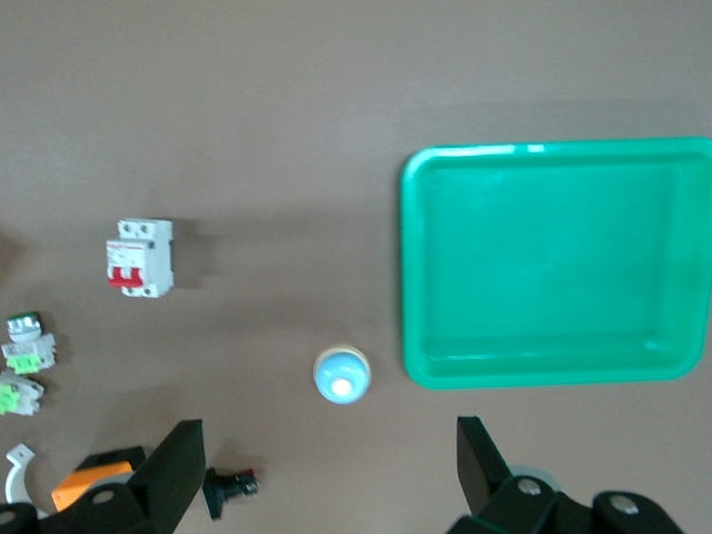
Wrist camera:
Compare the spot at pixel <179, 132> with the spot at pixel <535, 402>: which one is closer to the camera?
The spot at pixel <179, 132>
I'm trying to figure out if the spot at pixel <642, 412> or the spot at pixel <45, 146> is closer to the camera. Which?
The spot at pixel <45, 146>
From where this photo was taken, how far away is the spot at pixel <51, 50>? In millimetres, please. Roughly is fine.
Around 431 mm
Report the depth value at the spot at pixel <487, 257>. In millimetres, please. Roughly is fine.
Around 480 mm
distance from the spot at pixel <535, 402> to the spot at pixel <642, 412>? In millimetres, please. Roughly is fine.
Around 134 mm
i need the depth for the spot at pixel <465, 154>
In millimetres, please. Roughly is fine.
Around 434 mm
